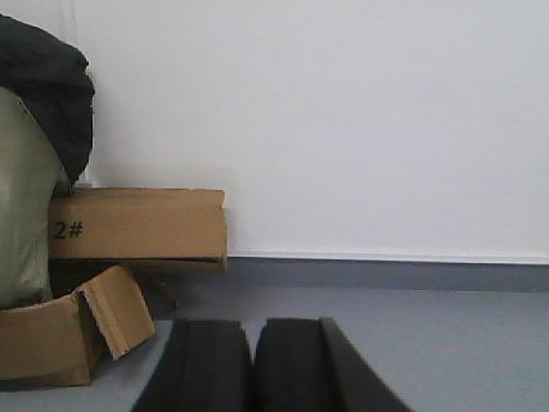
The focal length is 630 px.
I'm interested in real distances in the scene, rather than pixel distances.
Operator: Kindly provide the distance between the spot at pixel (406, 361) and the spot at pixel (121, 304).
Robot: 0.76 m.
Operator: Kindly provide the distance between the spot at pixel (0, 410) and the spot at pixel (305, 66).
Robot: 1.20 m.
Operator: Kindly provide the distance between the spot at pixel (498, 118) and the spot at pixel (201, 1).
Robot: 0.92 m.
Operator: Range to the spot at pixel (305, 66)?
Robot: 1.84 m.
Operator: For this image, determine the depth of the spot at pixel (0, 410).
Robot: 1.49 m.
